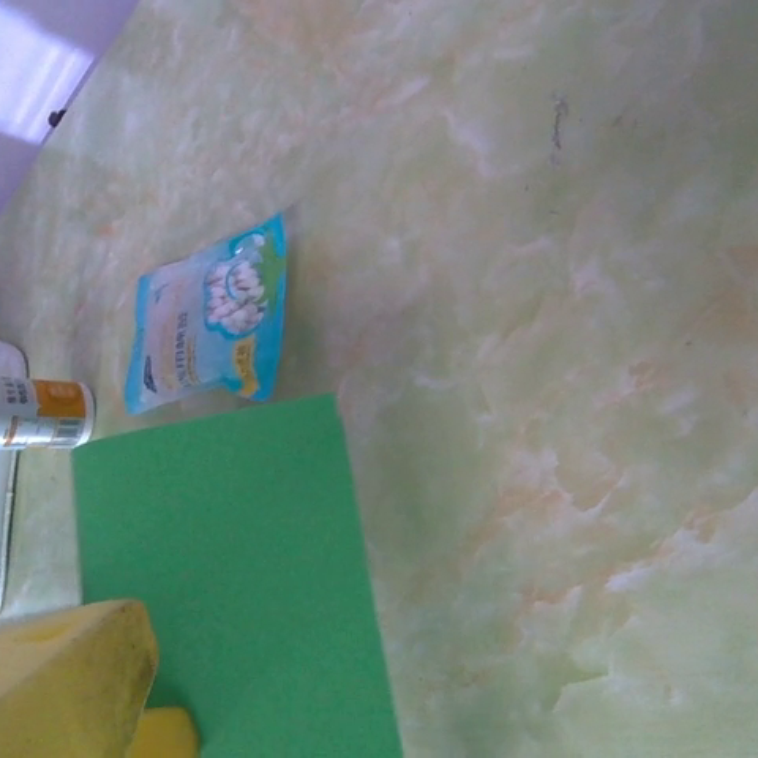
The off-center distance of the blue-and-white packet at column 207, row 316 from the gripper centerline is five inches left.
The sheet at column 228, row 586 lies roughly five inches from the fingertips.
